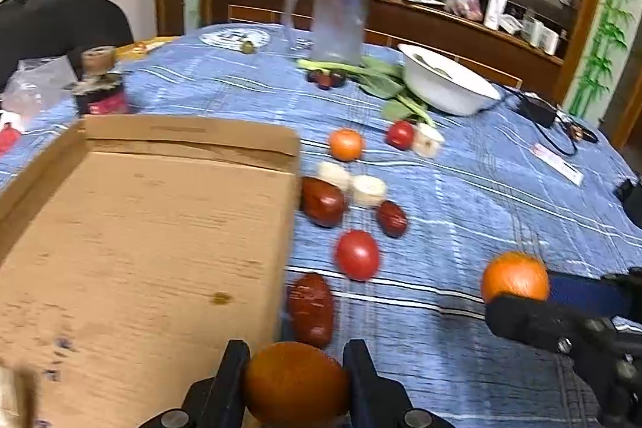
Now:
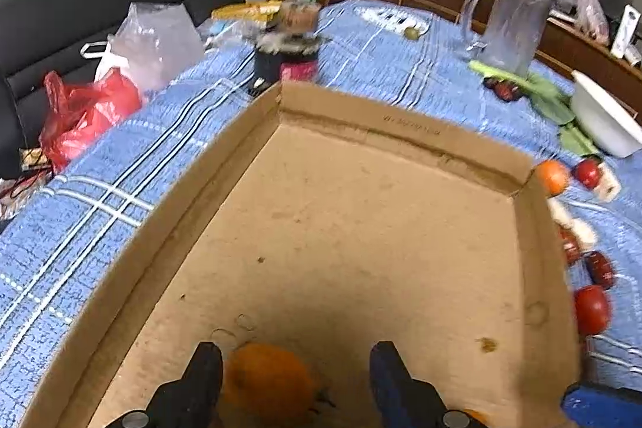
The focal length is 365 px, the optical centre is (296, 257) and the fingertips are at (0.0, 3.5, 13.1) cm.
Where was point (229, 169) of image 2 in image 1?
[36, 192]
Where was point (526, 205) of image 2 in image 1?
[293, 174]
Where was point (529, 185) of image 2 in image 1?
[294, 154]
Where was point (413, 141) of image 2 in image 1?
[187, 142]
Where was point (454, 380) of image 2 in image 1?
[178, 330]
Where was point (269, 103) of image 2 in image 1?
[71, 137]
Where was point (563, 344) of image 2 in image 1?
[274, 286]
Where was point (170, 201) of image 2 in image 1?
out of view
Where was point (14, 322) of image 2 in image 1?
out of view
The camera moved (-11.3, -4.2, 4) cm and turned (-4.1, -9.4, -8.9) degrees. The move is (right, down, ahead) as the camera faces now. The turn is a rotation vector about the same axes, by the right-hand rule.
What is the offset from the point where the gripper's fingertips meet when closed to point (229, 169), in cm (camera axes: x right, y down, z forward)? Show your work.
Same point in image 1: (36, 192)
Lens distortion: too large to triangulate
Estimated depth ≈ 21.1 cm
Right of the camera ≈ -4.0 cm
Down from the camera ≈ -5.3 cm
Offset = (right, down, depth) - fingertips = (-4.0, -5.3, 21.1) - (0.0, 3.5, 13.1) = (-4.0, -8.8, 8.0) cm
Would the fingertips close on that exact spot? no
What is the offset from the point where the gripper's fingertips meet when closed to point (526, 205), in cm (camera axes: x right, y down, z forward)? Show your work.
Same point in image 1: (293, 174)
Lens distortion: too large to triangulate
Estimated depth ≈ 22.2 cm
Right of the camera ≈ 16.5 cm
Down from the camera ≈ -3.7 cm
Offset = (right, down, depth) - fingertips = (16.5, -3.7, 22.2) - (0.0, 3.5, 13.1) = (16.5, -7.2, 9.1) cm
Would the fingertips close on that exact spot? no
